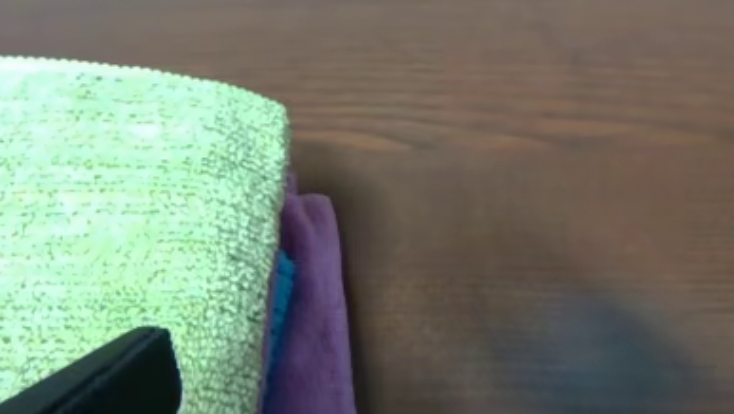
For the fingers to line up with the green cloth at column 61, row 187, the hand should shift 0.102 metres to the left.
